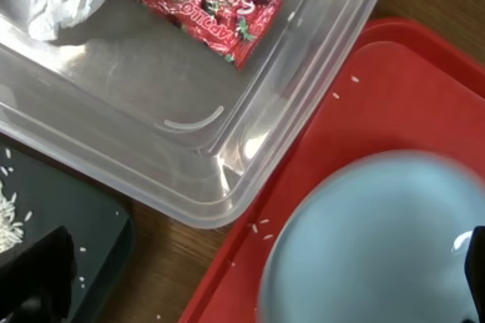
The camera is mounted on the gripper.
From the camera, how far is the black tray at (66, 203), in meters? Leave out the unit. Answer: 0.251
From the camera, how far is the light blue plate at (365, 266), in meters? Leave out the unit. Answer: 0.264
From the camera, how far is the red tray at (415, 97), in meters? Leave out the unit. Answer: 0.289
What side-to-side motion aligns the claw with the black tray at (66, 203), in meters? Answer: left by 0.129
Find the gripper displacement, left-right and up-down in the camera view, that aligns it with the light blue plate. (Unit: meters) Answer: right by 0.060; down by 0.139
Work out how far left or right the red tray at (415, 97) is from the claw. (Unit: meters) Answer: right by 0.101
